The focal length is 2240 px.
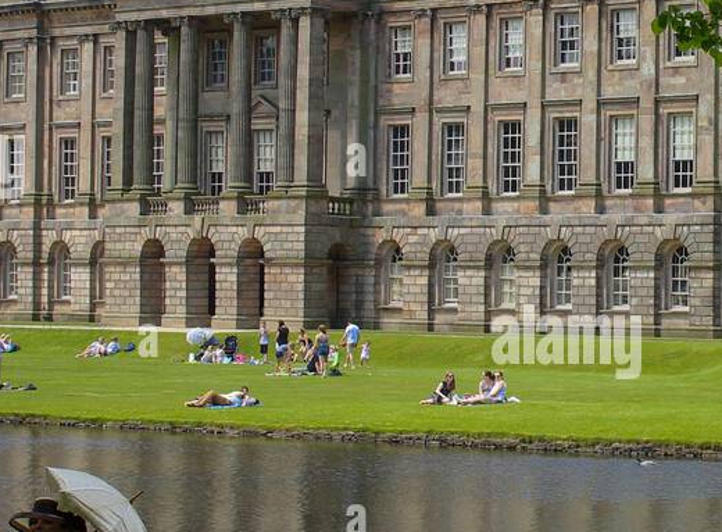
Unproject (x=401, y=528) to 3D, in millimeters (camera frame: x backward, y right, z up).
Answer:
(-33592, 605, -3945)

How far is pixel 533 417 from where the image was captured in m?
51.9

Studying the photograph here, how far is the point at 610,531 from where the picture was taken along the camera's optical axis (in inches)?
1298

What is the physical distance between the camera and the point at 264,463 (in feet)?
146

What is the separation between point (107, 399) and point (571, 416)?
1361 centimetres

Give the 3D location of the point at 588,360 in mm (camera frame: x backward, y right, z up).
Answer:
(-78485, 7974, -3307)

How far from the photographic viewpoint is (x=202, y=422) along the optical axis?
173 ft

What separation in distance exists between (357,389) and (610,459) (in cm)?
1813

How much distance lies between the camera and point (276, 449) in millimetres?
47776

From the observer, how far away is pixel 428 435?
161ft

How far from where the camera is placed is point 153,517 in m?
35.1

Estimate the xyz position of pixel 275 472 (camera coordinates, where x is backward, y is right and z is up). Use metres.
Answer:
(-42.38, -1.61, -3.90)

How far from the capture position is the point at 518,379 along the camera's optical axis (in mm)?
67579

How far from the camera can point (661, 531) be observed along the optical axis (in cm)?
3299
